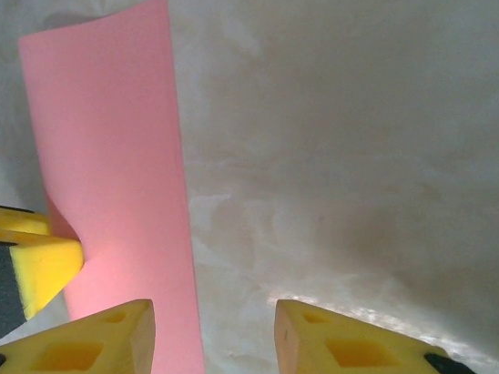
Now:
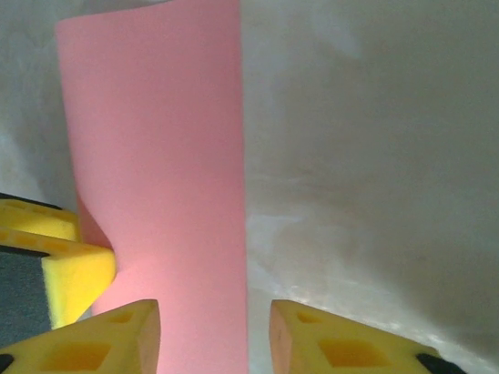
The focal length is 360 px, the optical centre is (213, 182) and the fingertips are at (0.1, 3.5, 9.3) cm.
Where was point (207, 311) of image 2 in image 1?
[163, 291]
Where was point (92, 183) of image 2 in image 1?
[61, 184]
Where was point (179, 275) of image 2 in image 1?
[139, 260]
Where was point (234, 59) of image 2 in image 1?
[167, 62]
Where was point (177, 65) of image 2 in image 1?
[123, 70]
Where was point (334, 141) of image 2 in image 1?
[249, 126]
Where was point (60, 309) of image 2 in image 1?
[31, 293]
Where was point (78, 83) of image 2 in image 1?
[42, 91]
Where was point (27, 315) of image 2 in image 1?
[0, 299]
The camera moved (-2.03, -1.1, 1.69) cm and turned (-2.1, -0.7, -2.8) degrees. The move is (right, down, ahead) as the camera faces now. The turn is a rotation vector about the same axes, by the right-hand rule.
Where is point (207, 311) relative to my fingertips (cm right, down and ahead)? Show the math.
Match in image 1: (163, 291)
Lens distortion: small
Without the rotation = (163, 291) rotated by (2.1, 0.7, 2.8) degrees = (163, 274)
Disparity in x = 163 - 207 = -44 px
Pixels from centre = 163 - 213 = -50 px
Depth = (focal length * move right - pixels from centre * move ahead) / disparity = (360 * (-2.03) - (-50) * 1.69) / (-44) = (-730.8 - (-84.5)) / (-44) = -646.3 / (-44) = 14.7 cm
Right of the camera = (x - centre x) * depth / focal length = (207 - 213) * 14.7 / 360 = -0.2 cm
Down from the camera = (y - centre y) * depth / focal length = (311 - 182) * 14.7 / 360 = 5.3 cm
Offset = (right, down, depth) - fingertips = (-0.2, 5.3, 14.7) - (0.1, 3.5, 9.3) = (-0.3, 1.8, 5.4) cm
If I closed now, would that point be between the fingertips? no
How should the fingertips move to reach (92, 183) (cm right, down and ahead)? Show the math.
Match in image 1: (61, 184)
Lens distortion: small
Without the rotation = (61, 184) rotated by (2.1, 0.7, 2.8) degrees = (66, 164)
Disparity in x = 66 - 92 = -26 px
Pixels from centre = 66 - 213 = -147 px
Depth = (focal length * move right - pixels from centre * move ahead) / disparity = (360 * (-2.03) - (-147) * 1.69) / (-26) = (-730.8 - (-248.43)) / (-26) = -482.37 / (-26) = 18.6 cm
Right of the camera = (x - centre x) * depth / focal length = (92 - 213) * 18.6 / 360 = -6.3 cm
Down from the camera = (y - centre y) * depth / focal length = (183 - 182) * 18.6 / 360 = 0.1 cm
Offset = (right, down, depth) - fingertips = (-6.3, 0.1, 18.6) - (0.1, 3.5, 9.3) = (-6.4, -3.4, 9.3) cm
If I closed now, would that point be between the fingertips? no
